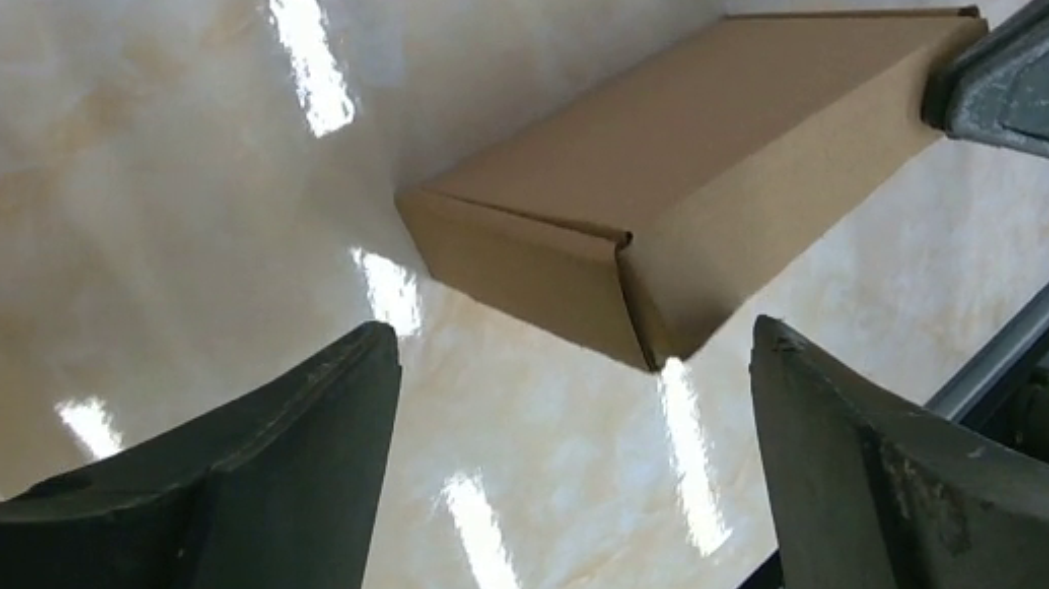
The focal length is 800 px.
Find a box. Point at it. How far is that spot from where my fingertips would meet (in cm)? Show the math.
Where the fingertips would meet: at (571, 341), depth ≈ 14.9 cm
Box: at (621, 226), depth ≈ 14.2 cm
Forward = object depth - fingertip depth = 14.2 - 14.9 = -0.7 cm
Right of the fingertips ≈ 0.9 cm
Down from the fingertips ≈ -2.1 cm
Distance = √(forward² + right² + down²) = √((-0.7)² + 0.9² + (-2.1)²) = 2.4 cm
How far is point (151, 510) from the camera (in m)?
0.065
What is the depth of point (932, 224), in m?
0.374
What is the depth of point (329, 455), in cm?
10.9
